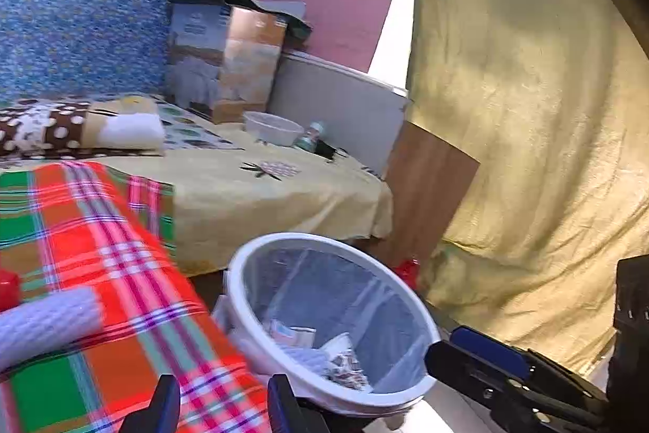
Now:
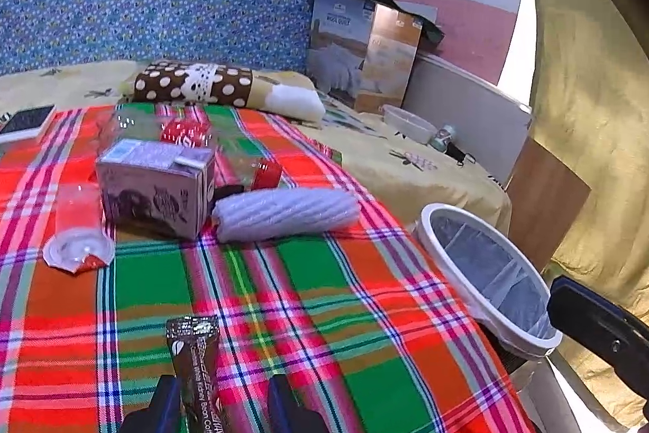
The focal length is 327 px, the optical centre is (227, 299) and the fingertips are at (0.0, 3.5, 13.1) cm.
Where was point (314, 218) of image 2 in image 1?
[42, 339]
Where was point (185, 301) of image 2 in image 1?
out of view
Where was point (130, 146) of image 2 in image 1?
out of view
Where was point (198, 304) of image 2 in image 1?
out of view
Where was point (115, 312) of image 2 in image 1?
out of view
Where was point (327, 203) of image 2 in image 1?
[54, 317]
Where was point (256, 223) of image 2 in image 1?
out of view
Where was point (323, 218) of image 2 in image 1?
[54, 336]
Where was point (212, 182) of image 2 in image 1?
out of view
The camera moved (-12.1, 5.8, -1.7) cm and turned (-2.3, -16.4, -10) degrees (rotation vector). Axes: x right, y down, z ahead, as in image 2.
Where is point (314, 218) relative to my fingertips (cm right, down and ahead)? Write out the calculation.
Same point in image 1: (42, 339)
Lens distortion: too large to triangulate
Estimated depth ≈ 21.3 cm
Right of the camera ≈ 6.0 cm
Down from the camera ≈ -5.5 cm
From the fingertips = (right, down, depth) - fingertips = (6.0, -5.5, 21.3) - (0.0, 3.5, 13.1) = (6.0, -9.0, 8.2) cm
Between the fingers? no
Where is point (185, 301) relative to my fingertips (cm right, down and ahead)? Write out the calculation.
Same point in image 1: out of view, so can't triangulate
Estimated depth ≈ 17.6 cm
Right of the camera = (x - centre x) · depth / focal length = (185 - 227) · 17.6 / 327 = -2.3 cm
Down from the camera = (y - centre y) · depth / focal length = (301 - 299) · 17.6 / 327 = 0.1 cm
From the fingertips = (right, down, depth) - fingertips = (-2.3, 0.1, 17.6) - (0.0, 3.5, 13.1) = (-2.3, -3.4, 4.5) cm
Between the fingers? no
